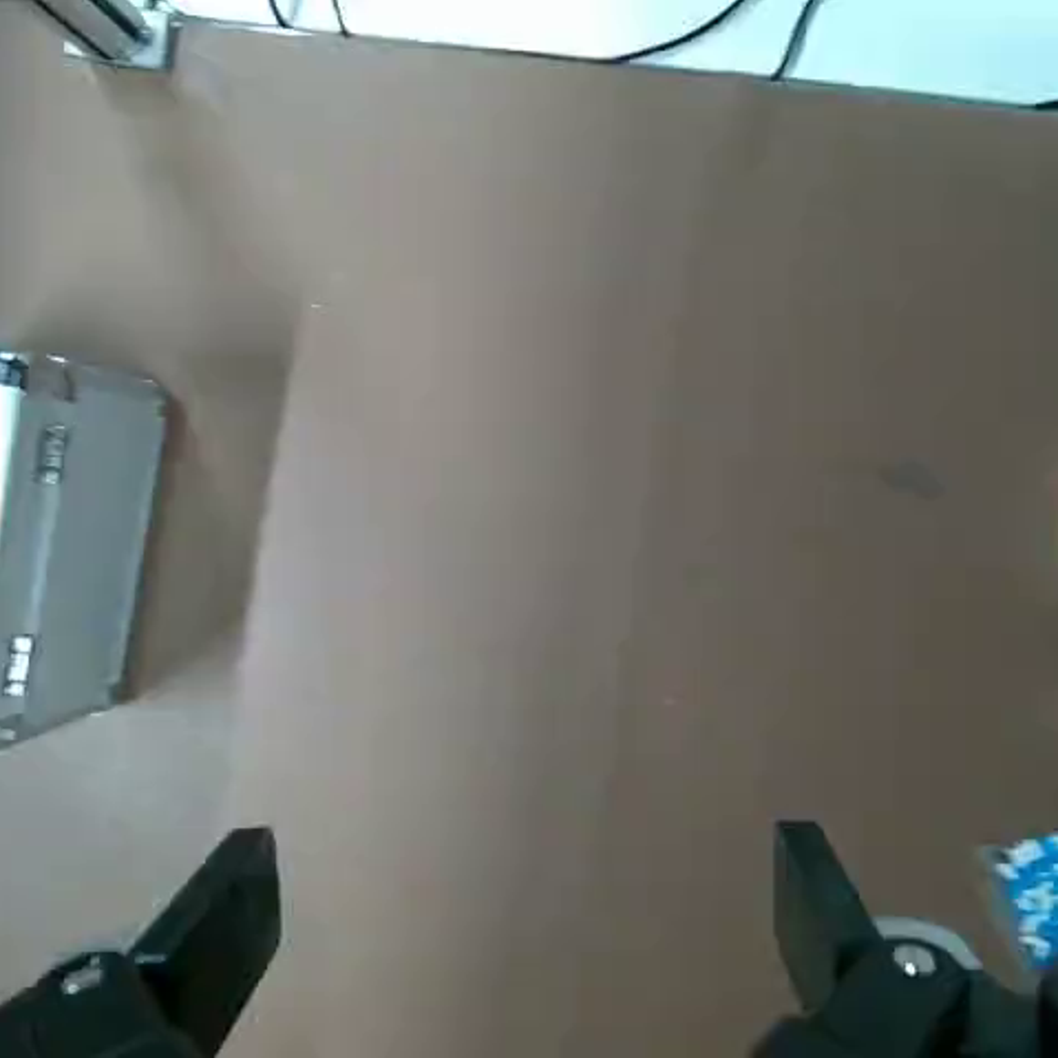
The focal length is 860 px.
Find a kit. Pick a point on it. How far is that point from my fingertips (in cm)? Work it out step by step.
Where the fingertips would meet: pixel (532, 831), depth ~ 15.6 cm
Kit: pixel (5, 573), depth ~ 50.0 cm
Forward = object depth - fingertip depth = 50.0 - 15.6 = 34.4 cm
Right of the fingertips ~ -33.0 cm
Down from the fingertips ~ -3.0 cm
Straight-line distance = sqrt(forward**2 + right**2 + down**2) = sqrt(34.4**2 + (-33.0)**2 + (-3.0)**2) = 47.8 cm
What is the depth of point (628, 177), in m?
0.603
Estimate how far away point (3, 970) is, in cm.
65.6
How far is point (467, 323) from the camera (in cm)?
61.5
